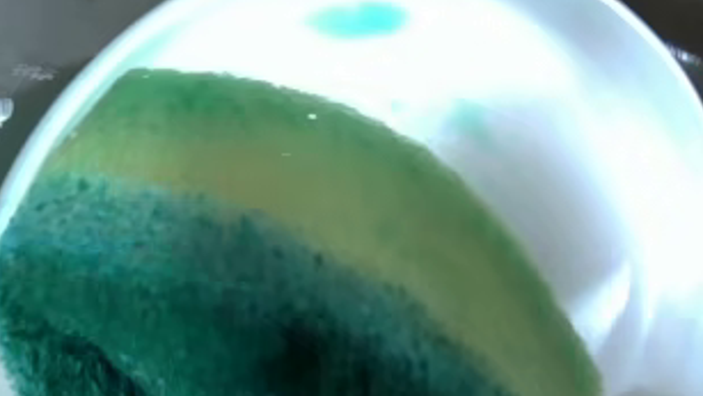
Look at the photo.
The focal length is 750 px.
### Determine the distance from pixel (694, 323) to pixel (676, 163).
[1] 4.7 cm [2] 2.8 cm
1

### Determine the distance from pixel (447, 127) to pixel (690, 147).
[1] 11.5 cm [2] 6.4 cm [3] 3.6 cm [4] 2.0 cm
2

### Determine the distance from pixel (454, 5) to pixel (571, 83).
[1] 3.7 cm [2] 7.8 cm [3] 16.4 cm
1

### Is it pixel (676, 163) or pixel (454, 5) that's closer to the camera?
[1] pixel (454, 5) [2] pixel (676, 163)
1

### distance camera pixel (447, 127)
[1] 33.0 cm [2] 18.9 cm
2

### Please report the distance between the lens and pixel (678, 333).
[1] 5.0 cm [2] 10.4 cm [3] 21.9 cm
3

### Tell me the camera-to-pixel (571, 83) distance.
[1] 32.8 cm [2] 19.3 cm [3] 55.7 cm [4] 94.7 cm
2

